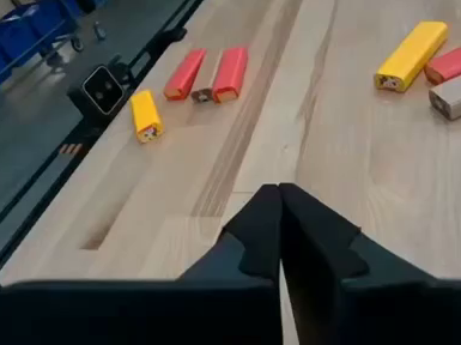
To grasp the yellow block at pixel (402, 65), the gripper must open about 1.0 inches.
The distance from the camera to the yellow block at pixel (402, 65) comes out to 11.3 inches.
